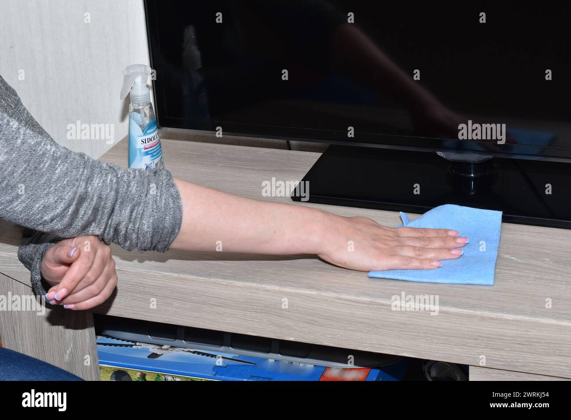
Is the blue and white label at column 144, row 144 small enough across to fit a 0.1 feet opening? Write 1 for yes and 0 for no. 0
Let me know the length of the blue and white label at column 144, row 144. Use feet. Approx. 0.3 feet.
